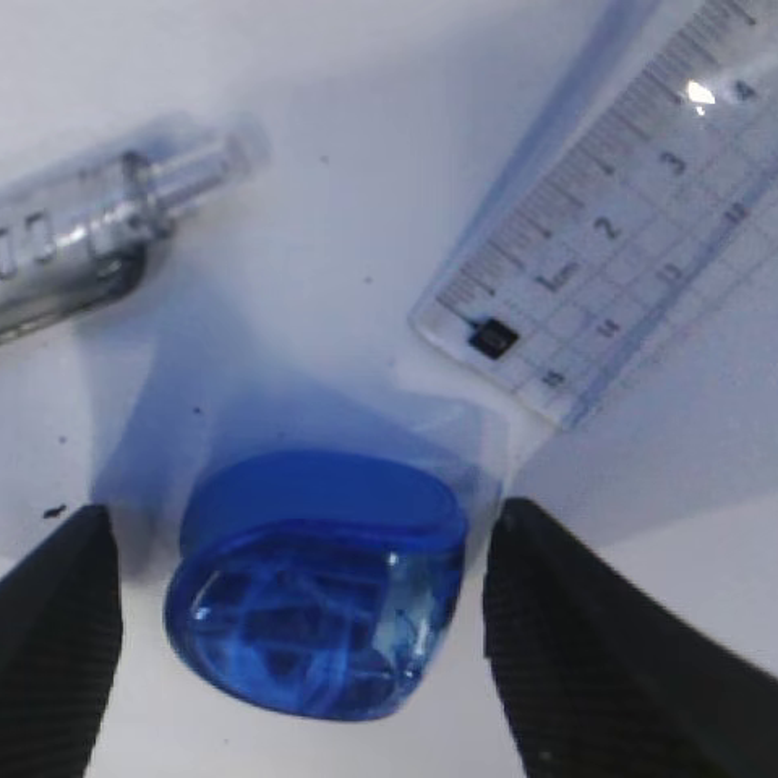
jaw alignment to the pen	3.3cm to the left / 4.3cm up
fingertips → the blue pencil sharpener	1.7cm
